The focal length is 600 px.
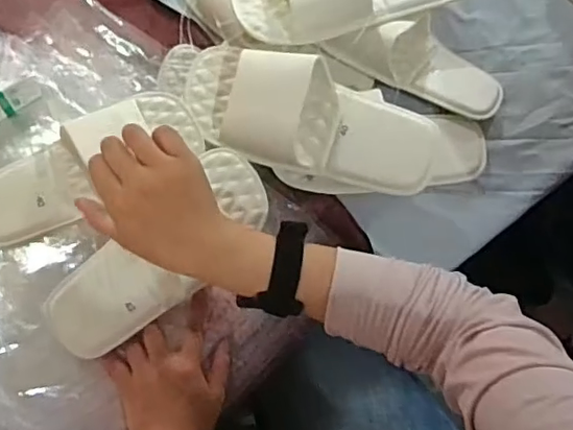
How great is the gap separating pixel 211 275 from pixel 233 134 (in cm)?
18.2

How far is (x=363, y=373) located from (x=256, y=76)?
33.2 cm

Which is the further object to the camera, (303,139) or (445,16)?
(445,16)

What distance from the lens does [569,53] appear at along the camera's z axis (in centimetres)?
69.9

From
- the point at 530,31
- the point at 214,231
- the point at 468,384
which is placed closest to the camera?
the point at 468,384

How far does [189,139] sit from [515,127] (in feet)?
1.178

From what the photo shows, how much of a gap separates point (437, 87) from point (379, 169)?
0.135 m

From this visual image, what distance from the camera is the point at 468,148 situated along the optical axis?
639 millimetres

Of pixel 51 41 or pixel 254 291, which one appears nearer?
pixel 254 291

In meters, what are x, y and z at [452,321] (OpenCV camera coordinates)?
(0.117, 0.076, 0.425)

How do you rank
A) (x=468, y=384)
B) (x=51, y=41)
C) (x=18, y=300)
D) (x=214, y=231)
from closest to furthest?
(x=468, y=384)
(x=214, y=231)
(x=18, y=300)
(x=51, y=41)

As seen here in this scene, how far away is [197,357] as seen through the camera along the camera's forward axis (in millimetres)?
548

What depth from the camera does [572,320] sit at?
860 millimetres

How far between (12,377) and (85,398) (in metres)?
0.068

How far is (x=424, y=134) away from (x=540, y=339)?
0.789ft

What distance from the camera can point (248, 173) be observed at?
0.568 metres

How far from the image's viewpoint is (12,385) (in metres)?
0.508

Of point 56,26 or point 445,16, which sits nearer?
point 56,26

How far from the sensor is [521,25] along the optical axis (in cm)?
69.9

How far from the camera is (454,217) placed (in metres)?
0.644

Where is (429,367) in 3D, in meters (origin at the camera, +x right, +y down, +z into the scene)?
(0.104, 0.112, 0.438)

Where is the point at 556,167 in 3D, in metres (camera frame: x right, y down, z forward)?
(0.290, -0.050, 0.664)

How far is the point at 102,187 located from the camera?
1.385 ft
